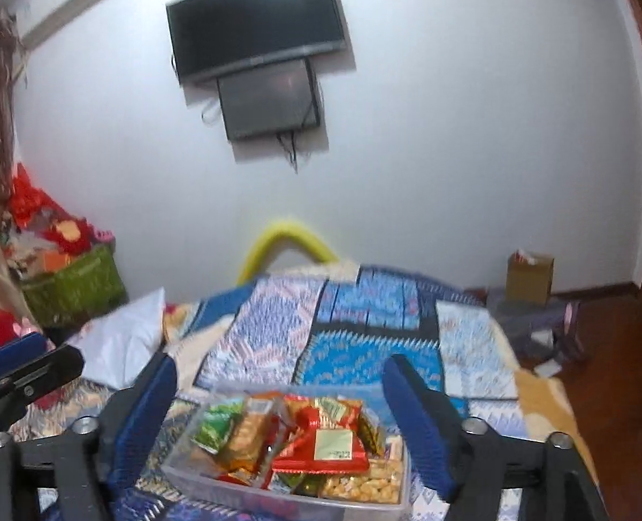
The point at (453, 384) and the red packet at pixel (322, 449): which one is nearer to the camera?
the red packet at pixel (322, 449)
The quilt at pixel (341, 328) is how far from the red packet at pixel (322, 449)?
31.9cm
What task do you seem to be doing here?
Picking or placing snack packets
depth from camera for the quilted bed at pixel (373, 344)
53.8cm
i need the depth for the quilt at pixel (341, 328)
57.3cm
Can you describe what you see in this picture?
A two-jawed gripper is held over a clear container of colourful snack packets on a blue patchwork cover, with a pale wall, a mounted screen and a yellow curved object behind.
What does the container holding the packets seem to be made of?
It seems to be made of clear plastic.
